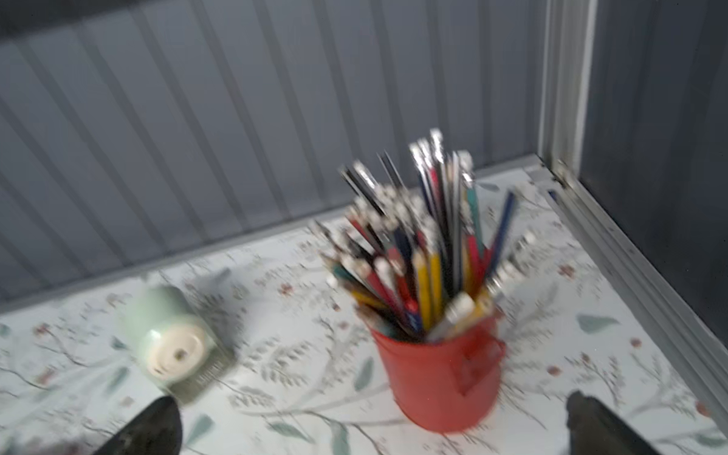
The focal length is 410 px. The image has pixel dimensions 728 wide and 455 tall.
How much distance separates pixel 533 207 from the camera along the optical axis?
453 mm

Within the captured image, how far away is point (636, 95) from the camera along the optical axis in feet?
1.17

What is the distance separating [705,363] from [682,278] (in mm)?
83

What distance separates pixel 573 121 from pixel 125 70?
492mm

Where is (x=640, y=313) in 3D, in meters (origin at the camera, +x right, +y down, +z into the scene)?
(0.234, 0.067, 0.344)

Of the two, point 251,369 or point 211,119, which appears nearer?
point 251,369

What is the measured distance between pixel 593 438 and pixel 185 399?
1.222ft

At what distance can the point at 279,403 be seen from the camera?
372mm

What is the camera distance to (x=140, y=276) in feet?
1.74

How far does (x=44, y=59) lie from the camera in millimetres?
393

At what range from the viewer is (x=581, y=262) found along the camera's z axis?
39.1 centimetres

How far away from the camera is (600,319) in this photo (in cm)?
34.9

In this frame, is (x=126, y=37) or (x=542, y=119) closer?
(x=126, y=37)

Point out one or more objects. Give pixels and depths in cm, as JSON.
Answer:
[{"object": "red pencil cup", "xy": [447, 380], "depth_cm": 26.8}]

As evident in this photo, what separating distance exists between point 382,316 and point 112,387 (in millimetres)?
324

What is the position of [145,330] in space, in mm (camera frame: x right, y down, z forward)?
(-174, 75, 343)

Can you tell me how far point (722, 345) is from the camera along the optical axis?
0.33 m
